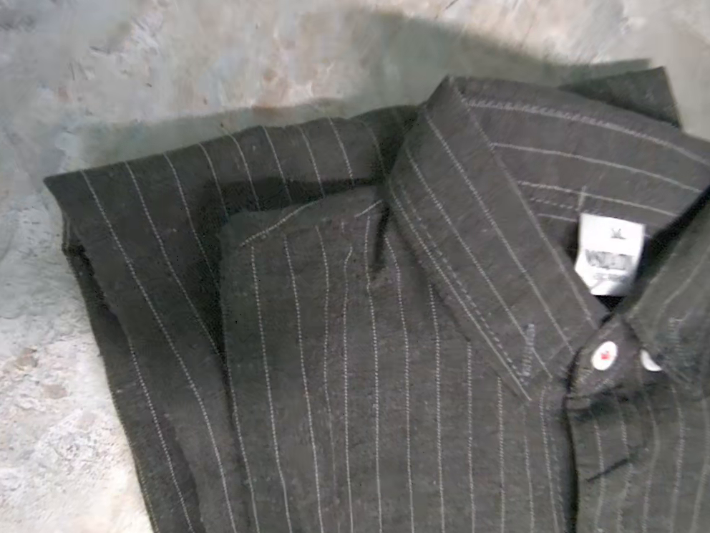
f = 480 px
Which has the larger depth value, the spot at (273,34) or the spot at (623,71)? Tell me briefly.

The spot at (623,71) is the more distant one.

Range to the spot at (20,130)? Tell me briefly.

Roughly 6.3 inches.

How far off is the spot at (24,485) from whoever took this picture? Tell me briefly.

Around 6.2 inches.

